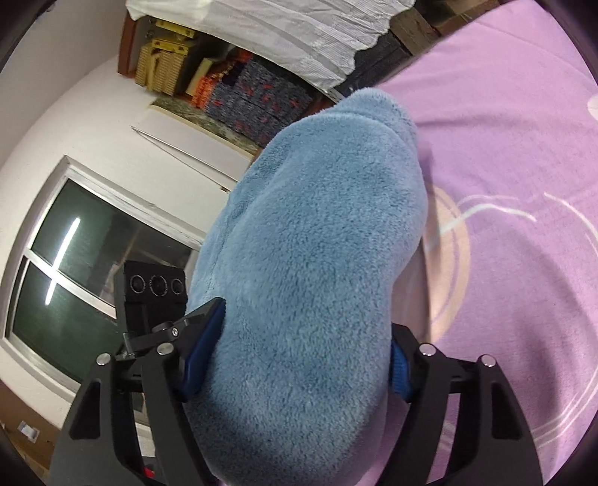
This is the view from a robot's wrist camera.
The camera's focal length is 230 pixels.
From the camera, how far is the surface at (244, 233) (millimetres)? 111 millimetres
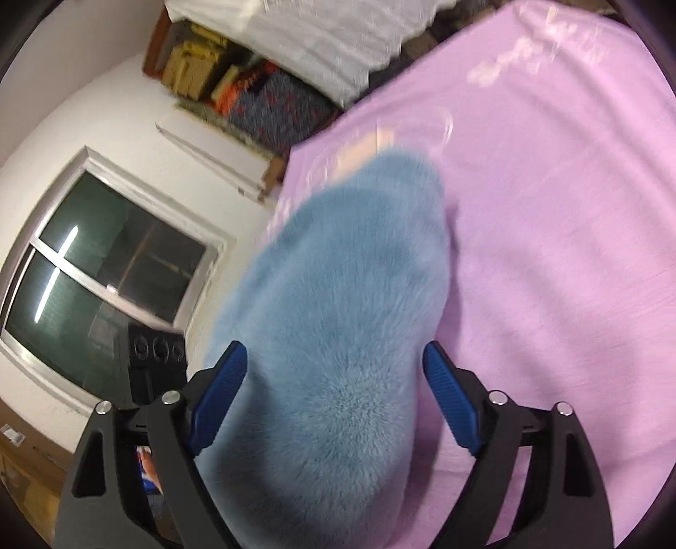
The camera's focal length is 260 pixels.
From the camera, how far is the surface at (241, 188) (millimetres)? 1432 millimetres
